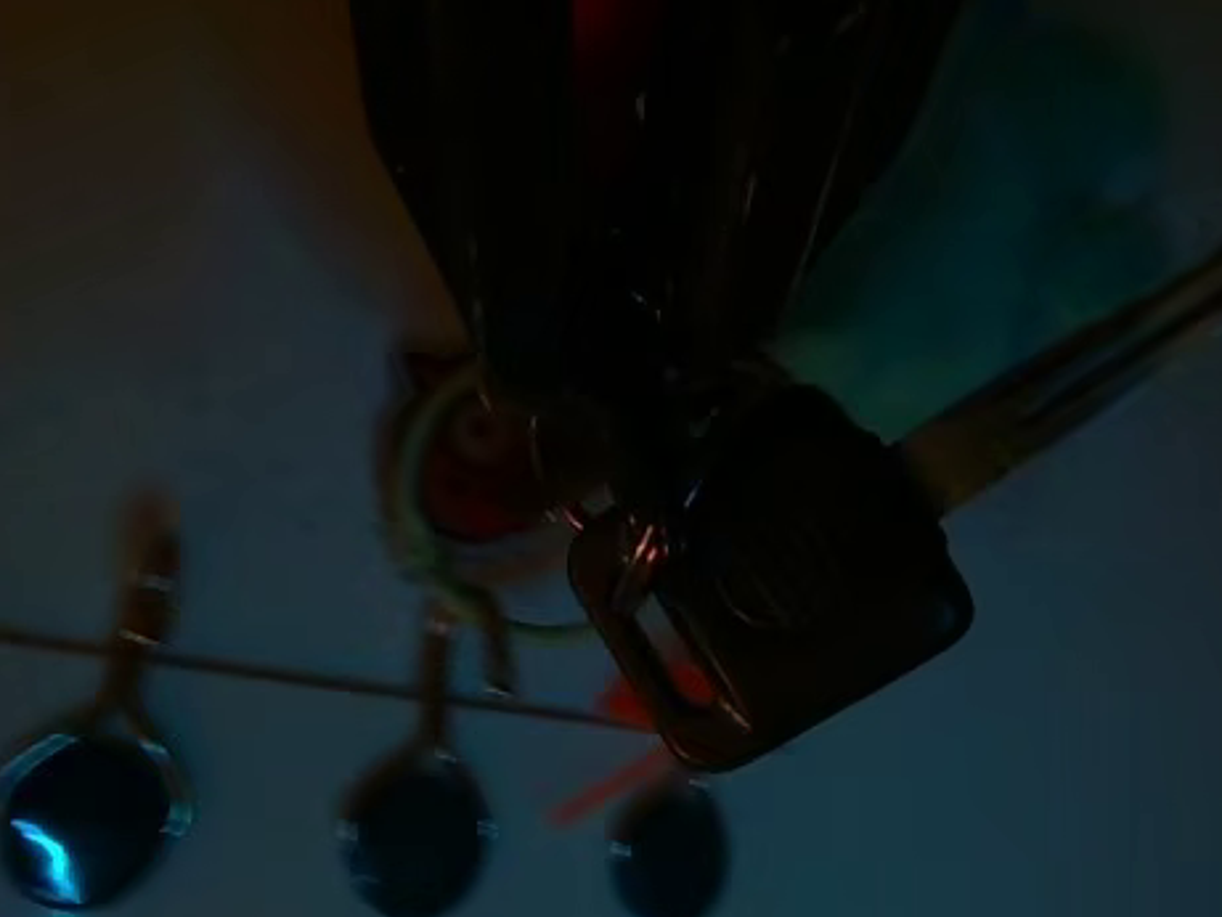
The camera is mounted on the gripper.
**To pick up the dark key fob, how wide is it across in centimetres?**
3.3 cm

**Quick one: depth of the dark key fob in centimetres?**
9.2 cm

